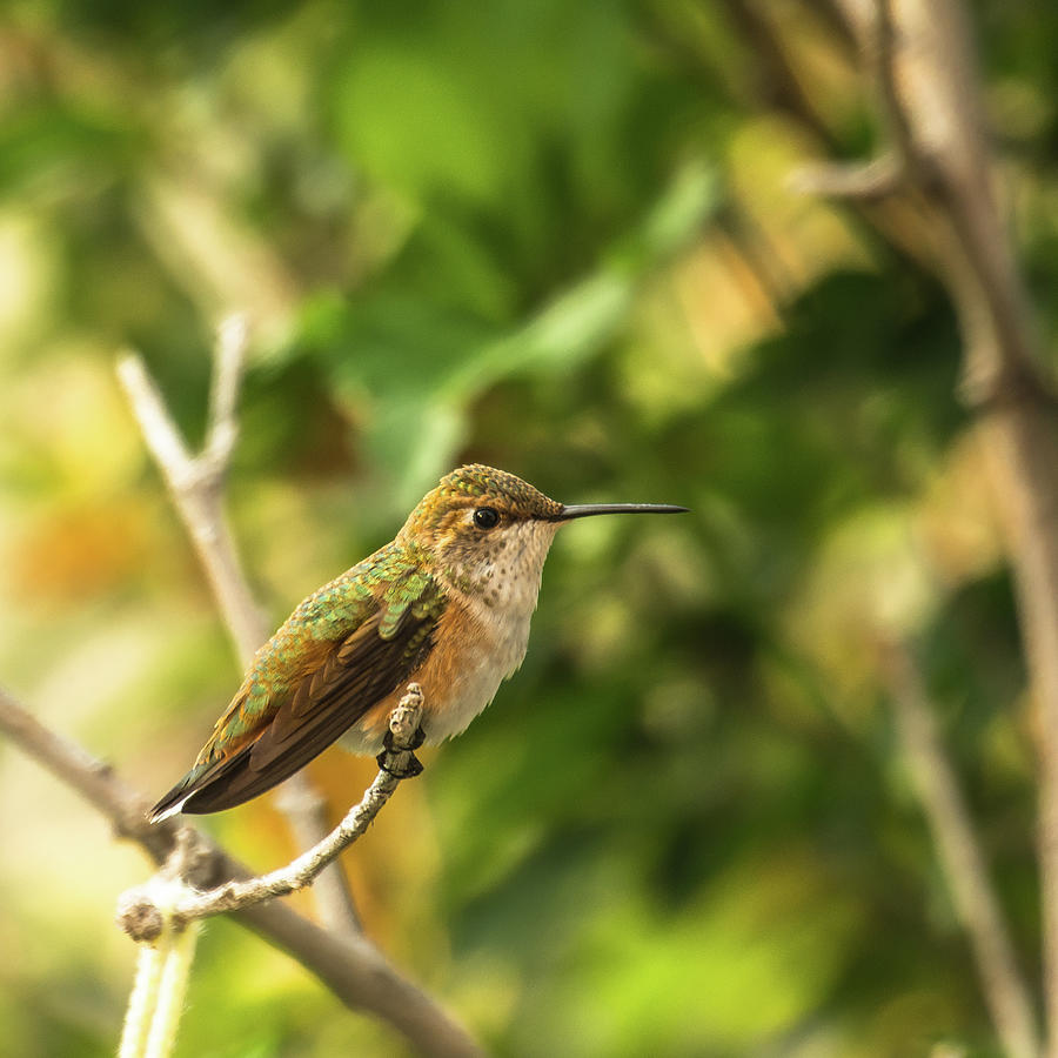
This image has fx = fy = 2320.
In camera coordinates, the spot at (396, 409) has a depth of 18.9in.
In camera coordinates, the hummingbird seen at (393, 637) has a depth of 11.4in.
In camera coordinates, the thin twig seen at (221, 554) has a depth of 15.1in.
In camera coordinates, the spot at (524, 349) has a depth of 19.3in.
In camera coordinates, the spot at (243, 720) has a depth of 11.5in.
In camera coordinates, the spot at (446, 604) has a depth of 11.4in.
